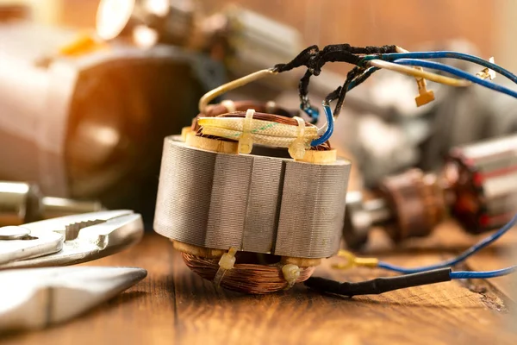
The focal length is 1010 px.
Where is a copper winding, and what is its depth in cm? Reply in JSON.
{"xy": [258, 115], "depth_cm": 30.9}
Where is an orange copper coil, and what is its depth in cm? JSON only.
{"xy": [244, 275], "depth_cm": 31.3}
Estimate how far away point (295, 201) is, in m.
0.308
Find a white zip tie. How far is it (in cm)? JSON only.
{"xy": [298, 141], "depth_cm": 30.7}
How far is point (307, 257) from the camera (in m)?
0.313
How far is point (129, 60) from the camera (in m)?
0.437
